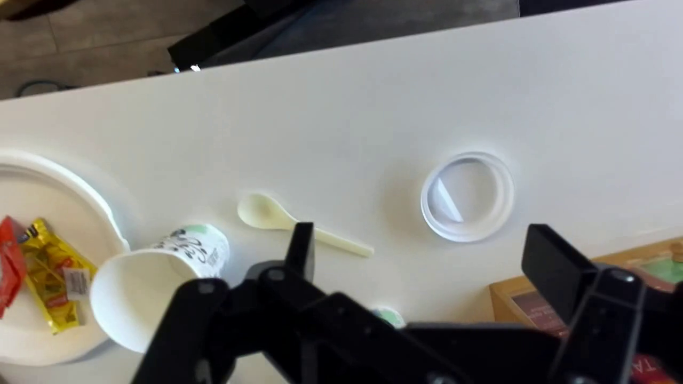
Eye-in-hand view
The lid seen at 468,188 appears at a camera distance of 402 mm.
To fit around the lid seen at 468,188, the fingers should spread 96 mm.
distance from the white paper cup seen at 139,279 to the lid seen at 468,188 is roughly 318 mm
